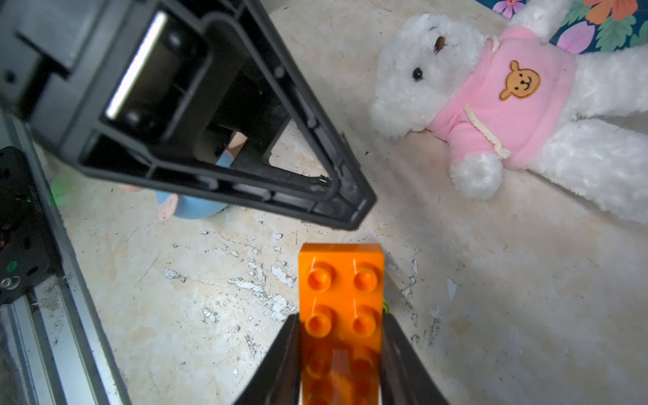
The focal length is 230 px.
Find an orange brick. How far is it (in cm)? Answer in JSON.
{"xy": [340, 270], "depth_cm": 7.9}
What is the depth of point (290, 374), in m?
0.07
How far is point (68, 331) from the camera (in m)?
0.24
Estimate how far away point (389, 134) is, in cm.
29.7
